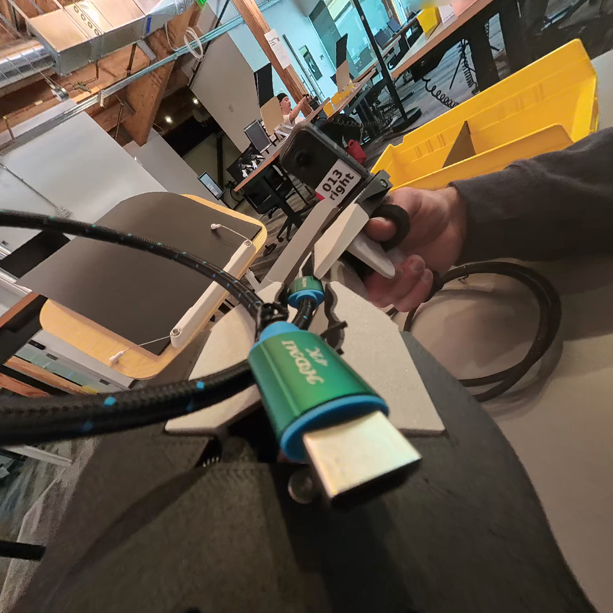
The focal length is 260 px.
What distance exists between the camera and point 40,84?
2992 millimetres

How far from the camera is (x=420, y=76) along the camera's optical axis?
58.77 inches

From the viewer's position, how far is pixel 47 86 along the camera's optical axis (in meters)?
3.036

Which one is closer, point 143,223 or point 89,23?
point 143,223

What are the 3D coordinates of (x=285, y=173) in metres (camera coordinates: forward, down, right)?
(3.080, -1.589, -0.254)

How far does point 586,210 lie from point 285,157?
26.2 centimetres

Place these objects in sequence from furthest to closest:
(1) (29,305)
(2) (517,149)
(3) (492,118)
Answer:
(1) (29,305) → (3) (492,118) → (2) (517,149)

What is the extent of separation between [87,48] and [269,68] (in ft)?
6.257

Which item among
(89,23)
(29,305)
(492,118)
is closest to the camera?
(492,118)

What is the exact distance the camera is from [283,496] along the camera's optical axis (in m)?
0.048

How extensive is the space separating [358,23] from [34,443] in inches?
292.13

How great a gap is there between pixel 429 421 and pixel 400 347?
27mm

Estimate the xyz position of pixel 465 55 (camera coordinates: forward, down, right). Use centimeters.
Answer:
(237.5, -232.2, 147.3)

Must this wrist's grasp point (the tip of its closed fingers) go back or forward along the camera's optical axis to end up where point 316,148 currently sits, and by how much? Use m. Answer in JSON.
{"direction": "forward", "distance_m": 0.096}

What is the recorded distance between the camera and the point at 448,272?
341 mm

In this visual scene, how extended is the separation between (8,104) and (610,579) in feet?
16.820

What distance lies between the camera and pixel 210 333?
3.64 inches

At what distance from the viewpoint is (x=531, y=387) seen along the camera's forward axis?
218mm

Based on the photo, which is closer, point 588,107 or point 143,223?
point 588,107

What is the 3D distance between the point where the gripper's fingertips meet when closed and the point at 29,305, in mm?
1703

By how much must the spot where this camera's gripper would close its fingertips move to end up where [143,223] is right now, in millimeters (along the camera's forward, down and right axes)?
(350, -149, -313)

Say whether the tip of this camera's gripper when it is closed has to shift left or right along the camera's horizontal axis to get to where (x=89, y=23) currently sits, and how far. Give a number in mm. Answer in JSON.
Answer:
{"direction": "left", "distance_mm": 2110}

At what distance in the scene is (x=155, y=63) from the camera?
13.210ft

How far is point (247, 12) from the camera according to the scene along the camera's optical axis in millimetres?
3442

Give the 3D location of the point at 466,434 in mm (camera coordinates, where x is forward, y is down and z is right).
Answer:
(61, 30, 38)

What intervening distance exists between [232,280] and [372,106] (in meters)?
4.758

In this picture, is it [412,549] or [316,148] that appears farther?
[316,148]
